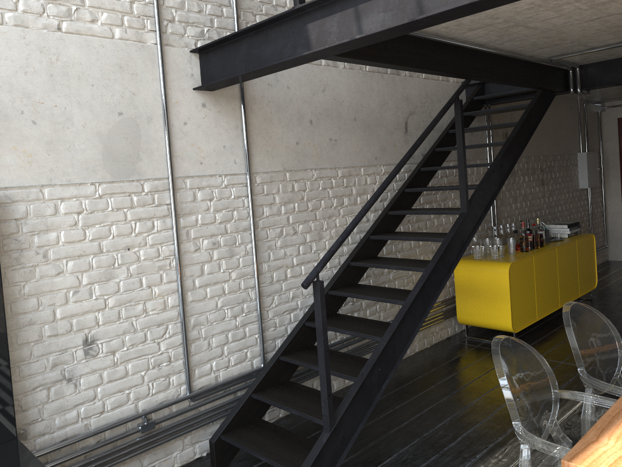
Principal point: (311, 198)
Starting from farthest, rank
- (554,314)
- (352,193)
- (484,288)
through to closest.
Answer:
1. (554,314)
2. (484,288)
3. (352,193)

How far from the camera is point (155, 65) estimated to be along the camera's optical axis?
3150 millimetres

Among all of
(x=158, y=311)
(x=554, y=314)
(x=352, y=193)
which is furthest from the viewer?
(x=554, y=314)

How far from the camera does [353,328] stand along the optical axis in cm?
340

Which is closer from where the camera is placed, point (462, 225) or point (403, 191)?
point (462, 225)

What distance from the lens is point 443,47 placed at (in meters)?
3.41

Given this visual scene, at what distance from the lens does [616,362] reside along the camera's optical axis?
2656 mm

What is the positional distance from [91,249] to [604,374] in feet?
8.76

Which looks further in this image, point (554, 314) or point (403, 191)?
point (554, 314)

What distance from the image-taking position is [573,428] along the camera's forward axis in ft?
10.9

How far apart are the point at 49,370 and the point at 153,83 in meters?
1.64

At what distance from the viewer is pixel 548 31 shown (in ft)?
11.2

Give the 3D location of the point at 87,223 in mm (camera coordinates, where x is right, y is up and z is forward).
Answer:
(-1187, -133, 2858)

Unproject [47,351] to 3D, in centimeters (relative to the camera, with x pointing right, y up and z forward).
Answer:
(-133, -77, 270)

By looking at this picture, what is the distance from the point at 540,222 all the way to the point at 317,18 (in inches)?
156

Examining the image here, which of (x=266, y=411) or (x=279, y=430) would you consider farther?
(x=266, y=411)

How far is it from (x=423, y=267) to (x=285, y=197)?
1.07m

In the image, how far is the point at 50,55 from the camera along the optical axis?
274cm

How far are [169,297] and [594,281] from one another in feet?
16.9

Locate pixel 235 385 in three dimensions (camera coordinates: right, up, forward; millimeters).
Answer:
(-488, -1217, 3496)

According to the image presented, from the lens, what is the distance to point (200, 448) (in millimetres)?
3304

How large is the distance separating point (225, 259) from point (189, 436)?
108 centimetres

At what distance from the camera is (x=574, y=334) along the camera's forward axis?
8.33ft
